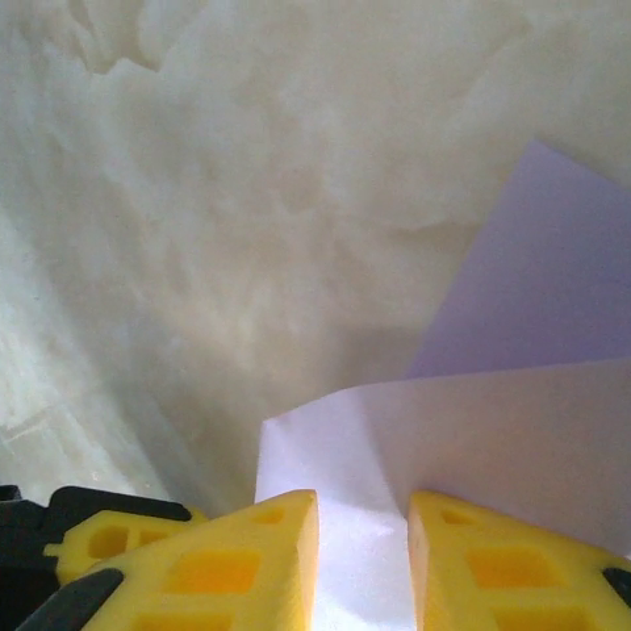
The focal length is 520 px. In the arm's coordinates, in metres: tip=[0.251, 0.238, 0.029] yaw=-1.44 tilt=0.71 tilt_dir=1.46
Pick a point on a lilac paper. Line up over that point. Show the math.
Lilac paper: pixel (579, 272)
Spot straight below the gripper: (365, 516)
Error right in the image: about 0.027 m
Error up in the image: about 0.045 m
Image right, in the arm's axes = (cos(yaw), sin(yaw)) = (cos(-1.44), sin(-1.44)) = (0.130, -0.991)
Image up, in the arm's axes = (-sin(yaw), cos(yaw)) = (0.991, 0.130)
Move = error right * image right + error up * image up = 0.027 * (0.130, -0.991) + 0.045 * (0.991, 0.130) = (0.048, -0.021) m
New position = tip + move = (0.251, 0.238) + (0.048, -0.021) = (0.299, 0.217) m
Distance to move = sqrt(0.048^2 + (-0.021)^2) = 0.052 m
Already lined up (within 0.02 m)? 0.052 >= 0.02, so no
